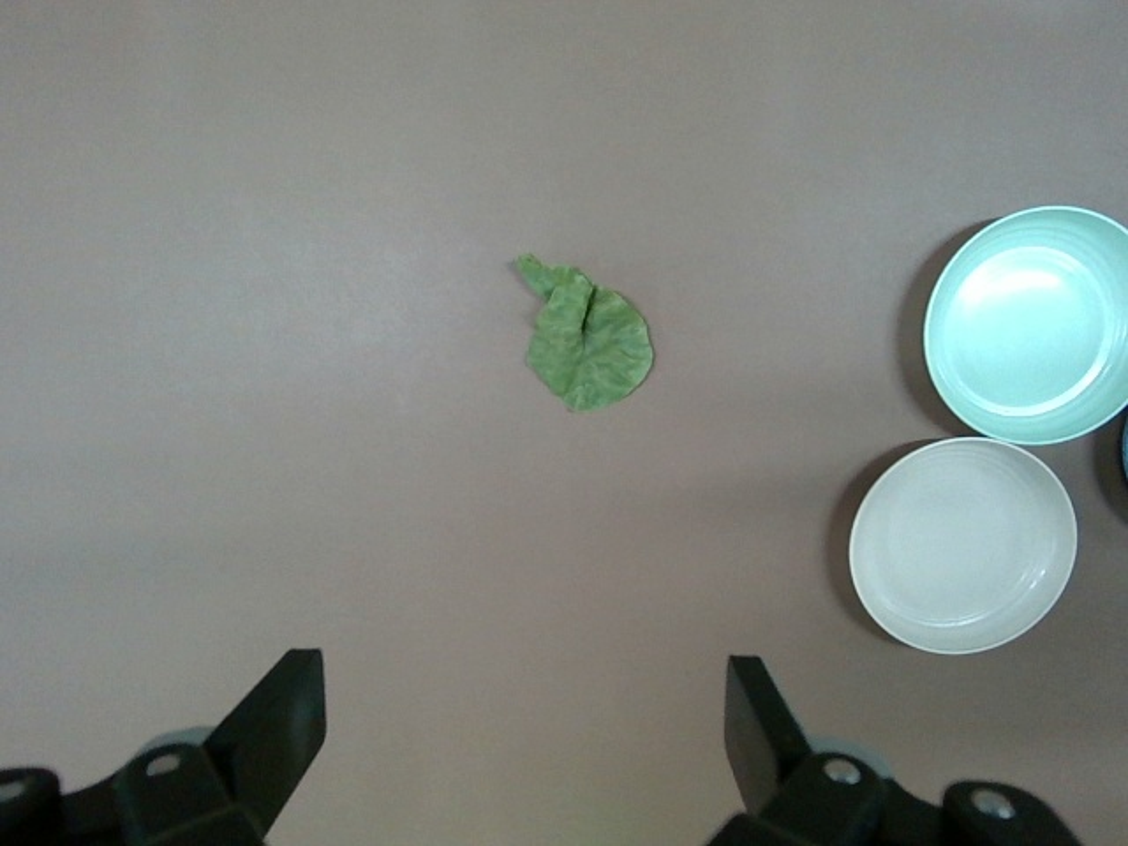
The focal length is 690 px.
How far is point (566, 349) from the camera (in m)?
0.59
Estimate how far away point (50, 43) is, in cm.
57.4
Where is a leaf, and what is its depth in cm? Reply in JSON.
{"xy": [589, 348], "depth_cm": 59.5}
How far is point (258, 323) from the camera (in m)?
0.60
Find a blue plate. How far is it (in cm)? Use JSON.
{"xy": [1028, 307], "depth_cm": 58.3}
